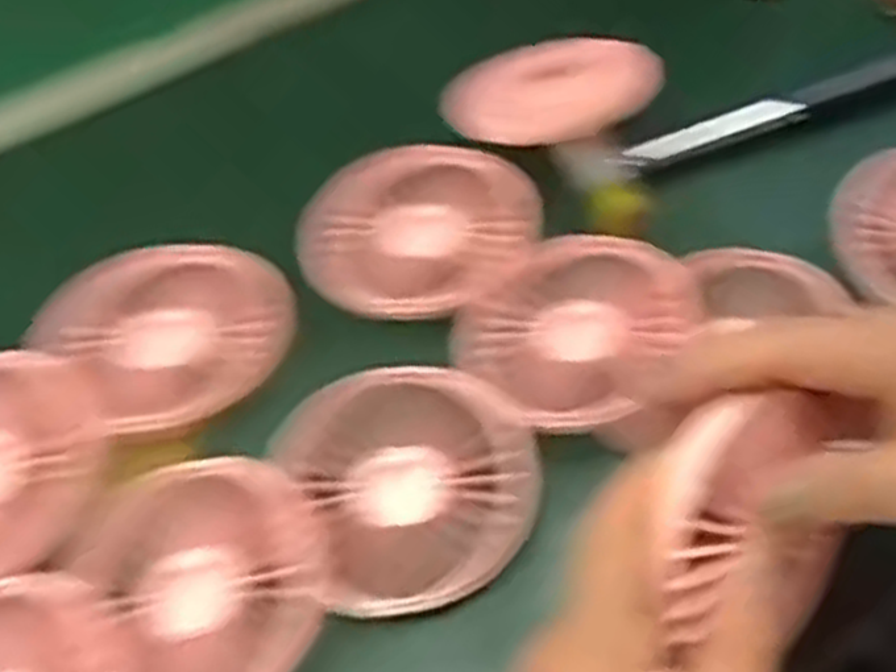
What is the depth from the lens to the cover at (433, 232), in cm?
46.1
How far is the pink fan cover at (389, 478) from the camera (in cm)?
38.9
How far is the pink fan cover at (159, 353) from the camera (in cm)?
43.1
